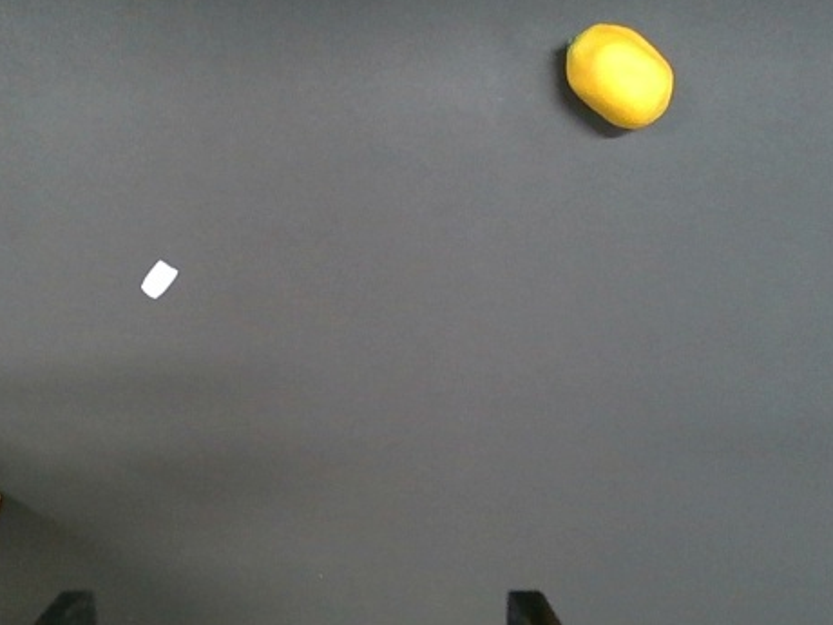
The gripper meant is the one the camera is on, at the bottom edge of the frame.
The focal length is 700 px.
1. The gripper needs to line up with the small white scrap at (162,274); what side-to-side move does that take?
left by 13.1 cm
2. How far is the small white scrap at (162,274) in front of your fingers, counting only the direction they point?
40.8 cm
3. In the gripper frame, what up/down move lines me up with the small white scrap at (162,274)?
up by 7.3 cm
